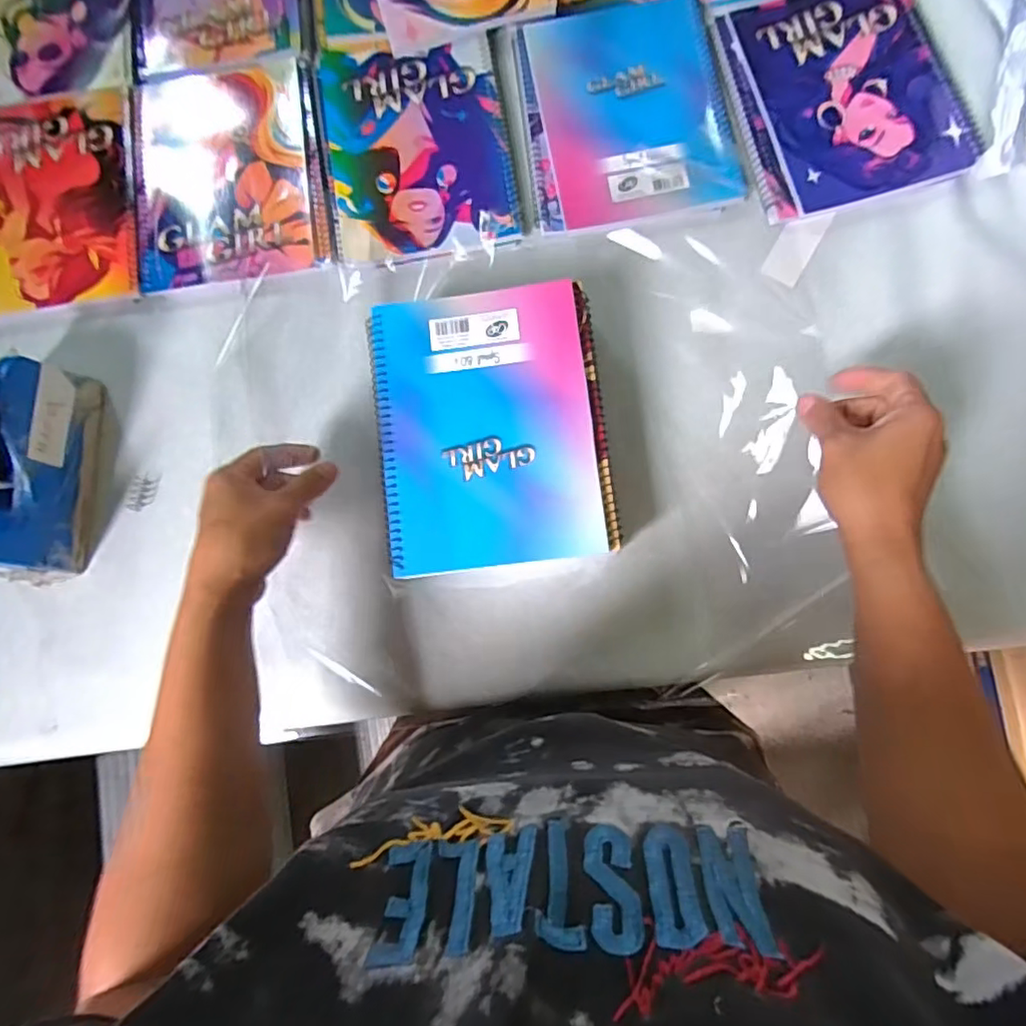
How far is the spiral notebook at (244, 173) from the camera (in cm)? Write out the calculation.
Endpoints: (206, 73), (235, 280)
Real span ≈ 17.8 cm
Apparent span = √((235 − 206)² + (280 − 73)²) = 209 px
Focal length ≈ 610 px
Depth = focal length × real span / apparent span = 610 × 17.8 / 209 = 52.0 cm
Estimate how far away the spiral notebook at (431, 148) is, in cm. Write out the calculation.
Endpoints: (388, 50), (420, 257)
Real span ≈ 17.5 cm
Apparent span = √((420 − 388)² + (257 − 50)²) = 209 px
Depth = focal length × real span / apparent span = 610 × 17.5 / 209 = 51.1 cm
